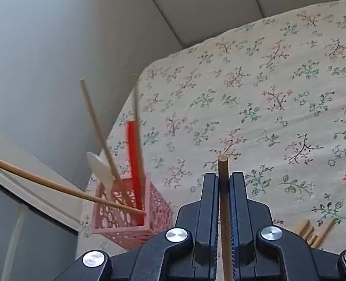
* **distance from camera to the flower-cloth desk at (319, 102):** 363 millimeters
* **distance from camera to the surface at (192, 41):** 1164 millimeters
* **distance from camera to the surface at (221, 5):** 972 millimeters
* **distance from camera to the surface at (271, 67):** 462 millimeters
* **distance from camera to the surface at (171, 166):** 460 millimeters
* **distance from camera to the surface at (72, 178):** 642 millimeters
